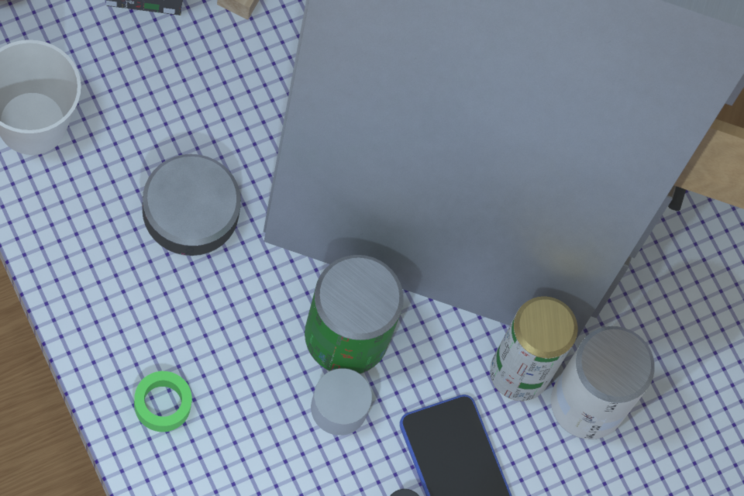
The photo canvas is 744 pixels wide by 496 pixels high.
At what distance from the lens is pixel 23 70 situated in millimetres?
2022

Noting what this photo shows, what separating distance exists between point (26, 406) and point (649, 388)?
98.8cm

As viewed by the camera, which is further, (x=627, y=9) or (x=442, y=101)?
(x=442, y=101)

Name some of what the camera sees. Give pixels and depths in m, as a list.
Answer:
- can (533, 348): 1.887 m

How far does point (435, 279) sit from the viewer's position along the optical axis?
1.988 meters

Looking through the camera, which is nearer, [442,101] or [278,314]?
[442,101]

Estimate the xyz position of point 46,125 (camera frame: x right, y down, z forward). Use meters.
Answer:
(-0.288, -0.108, 2.046)

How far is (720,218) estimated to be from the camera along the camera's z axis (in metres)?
2.090

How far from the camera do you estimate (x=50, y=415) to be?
2.764 m

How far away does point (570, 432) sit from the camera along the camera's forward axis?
1.997 meters

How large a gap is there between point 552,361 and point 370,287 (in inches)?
6.36

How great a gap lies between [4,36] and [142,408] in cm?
37.2

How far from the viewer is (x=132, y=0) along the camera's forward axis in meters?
2.079

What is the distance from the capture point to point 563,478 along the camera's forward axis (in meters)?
1.991

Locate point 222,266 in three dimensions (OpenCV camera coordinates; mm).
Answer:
(-131, 16, 2023)

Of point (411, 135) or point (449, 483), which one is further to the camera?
point (449, 483)

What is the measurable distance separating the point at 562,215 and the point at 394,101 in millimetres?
178

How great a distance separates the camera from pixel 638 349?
75.14 inches
